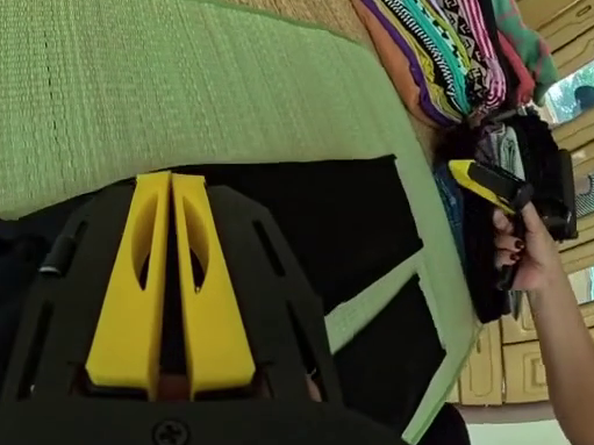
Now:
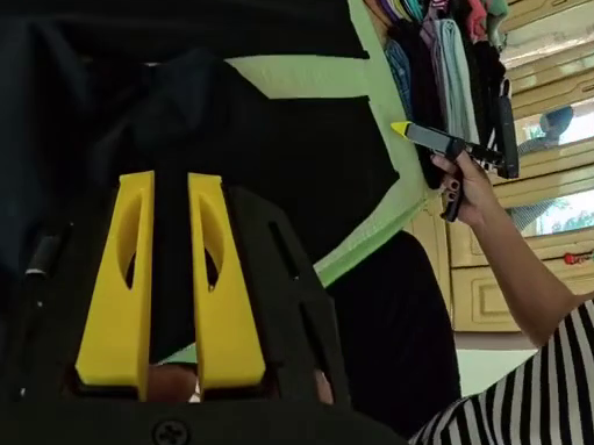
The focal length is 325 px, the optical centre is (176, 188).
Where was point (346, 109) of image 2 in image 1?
[392, 318]
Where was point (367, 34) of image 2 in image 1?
[416, 167]
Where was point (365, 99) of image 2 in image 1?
[414, 278]
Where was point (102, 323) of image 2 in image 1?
moved
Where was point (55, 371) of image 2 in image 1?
on the gripper
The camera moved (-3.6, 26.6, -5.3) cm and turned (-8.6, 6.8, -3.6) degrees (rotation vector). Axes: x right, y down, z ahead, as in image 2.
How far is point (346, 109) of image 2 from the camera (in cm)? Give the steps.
In image 1: (392, 318)
Lens distortion: too large to triangulate
Depth by eye ≈ 48.1 cm
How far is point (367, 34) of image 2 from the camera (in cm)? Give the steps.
In image 1: (416, 167)
Lens distortion: too large to triangulate
Depth by eye ≈ 64.1 cm
